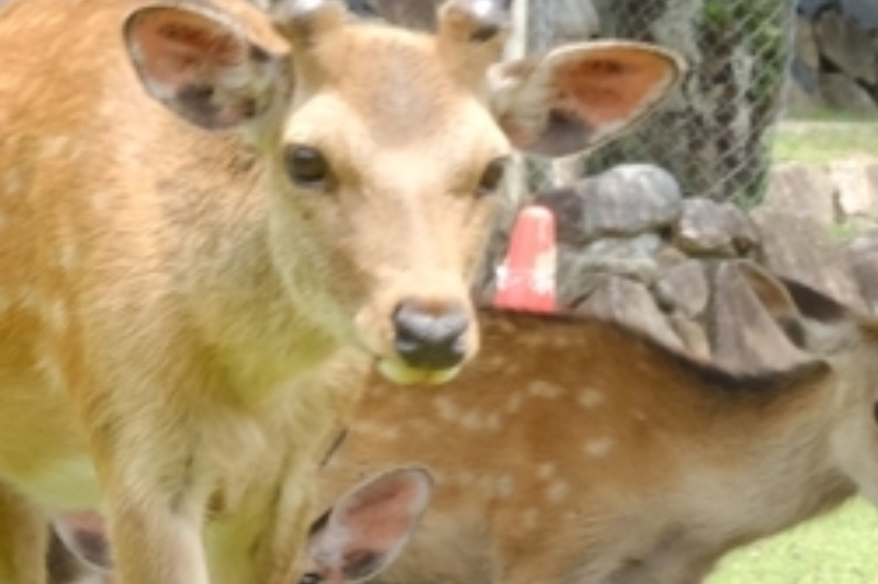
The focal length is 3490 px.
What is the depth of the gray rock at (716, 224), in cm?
1237.5
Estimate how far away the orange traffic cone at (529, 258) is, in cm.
1078.9
